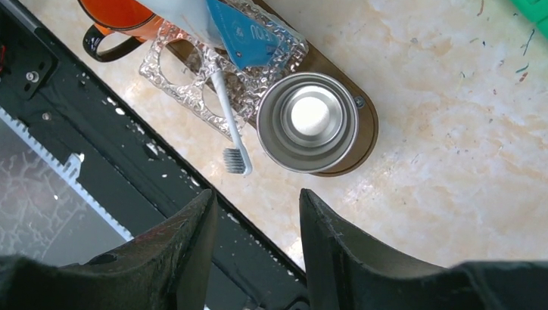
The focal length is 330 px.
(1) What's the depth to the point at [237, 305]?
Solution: Looks like 40.9 cm.
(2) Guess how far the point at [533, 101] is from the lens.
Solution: 32.2 cm.
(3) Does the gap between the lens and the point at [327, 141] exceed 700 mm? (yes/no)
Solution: No.
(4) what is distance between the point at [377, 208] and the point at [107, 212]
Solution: Somewhere around 33.1 cm.
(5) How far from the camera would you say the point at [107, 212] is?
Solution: Depth: 41.3 cm.
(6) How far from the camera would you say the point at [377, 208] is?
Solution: The depth is 36.5 cm.
